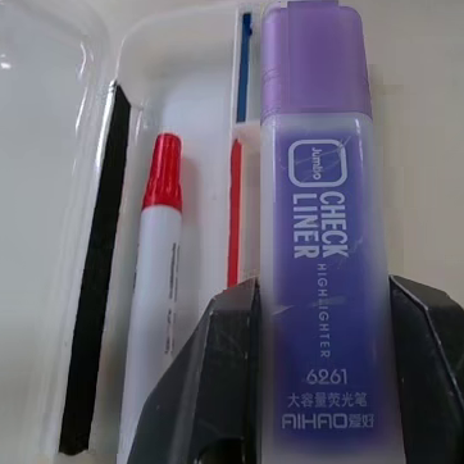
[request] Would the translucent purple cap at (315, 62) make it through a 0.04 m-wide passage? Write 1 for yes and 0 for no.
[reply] 1
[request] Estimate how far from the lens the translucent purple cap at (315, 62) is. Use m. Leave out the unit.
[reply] 0.106
